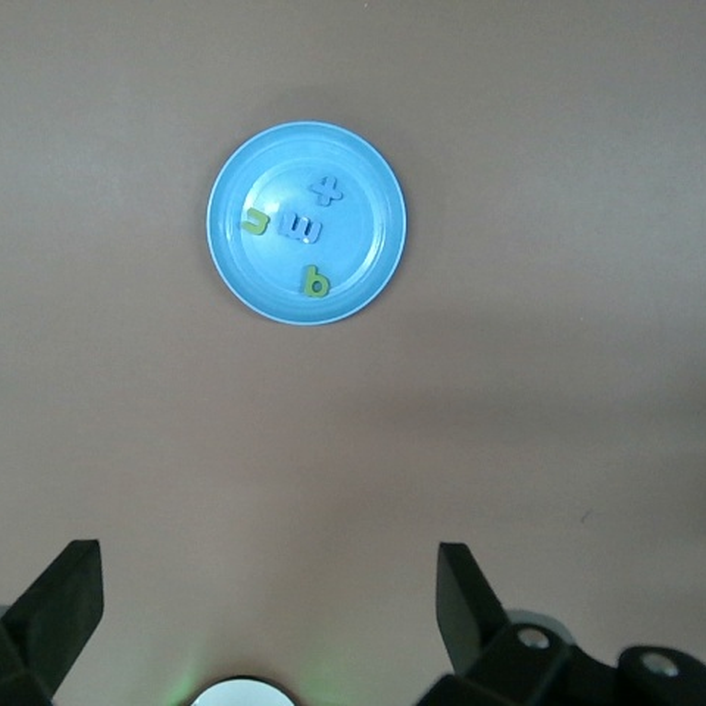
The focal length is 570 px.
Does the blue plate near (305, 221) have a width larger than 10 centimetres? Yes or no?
yes
